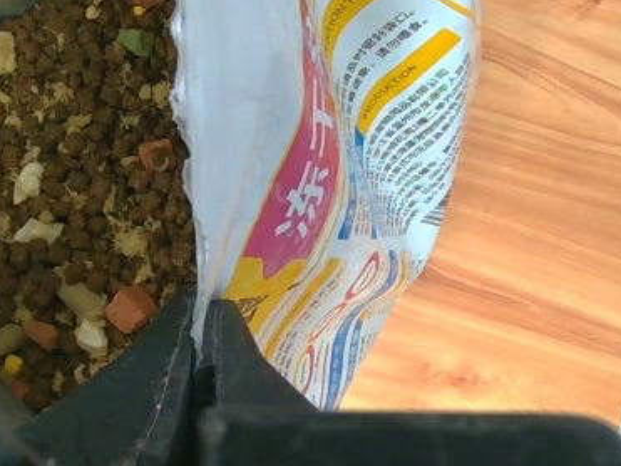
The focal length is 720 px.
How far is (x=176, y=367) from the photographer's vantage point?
101 mm

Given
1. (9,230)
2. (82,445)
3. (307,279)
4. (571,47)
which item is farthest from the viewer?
(571,47)

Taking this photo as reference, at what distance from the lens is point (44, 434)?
74 mm

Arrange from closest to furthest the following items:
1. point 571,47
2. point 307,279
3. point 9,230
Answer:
point 307,279 < point 9,230 < point 571,47

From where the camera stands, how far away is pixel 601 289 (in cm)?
43.7

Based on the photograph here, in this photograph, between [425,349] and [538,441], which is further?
[425,349]

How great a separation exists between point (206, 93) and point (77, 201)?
0.197 meters

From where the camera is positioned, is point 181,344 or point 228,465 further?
point 181,344

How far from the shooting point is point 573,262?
0.433 meters

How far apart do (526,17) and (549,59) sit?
2.7 cm

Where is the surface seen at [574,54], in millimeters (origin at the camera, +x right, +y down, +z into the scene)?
(144, -99, 411)

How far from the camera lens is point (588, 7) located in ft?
1.337

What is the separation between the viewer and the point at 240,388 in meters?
0.093

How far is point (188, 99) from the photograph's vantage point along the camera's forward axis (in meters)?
0.107

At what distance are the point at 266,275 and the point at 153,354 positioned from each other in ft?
0.144

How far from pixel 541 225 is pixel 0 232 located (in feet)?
0.966

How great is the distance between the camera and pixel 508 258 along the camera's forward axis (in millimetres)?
429

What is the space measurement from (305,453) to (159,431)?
0.165ft

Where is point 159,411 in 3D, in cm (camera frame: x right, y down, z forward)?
(-1.8, 2.1, 8.5)

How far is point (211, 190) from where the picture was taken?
117mm

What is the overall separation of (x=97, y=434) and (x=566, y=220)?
1.281ft

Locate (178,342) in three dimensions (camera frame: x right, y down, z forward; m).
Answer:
(-0.021, 0.017, 0.111)

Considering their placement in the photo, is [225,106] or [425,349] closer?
[225,106]
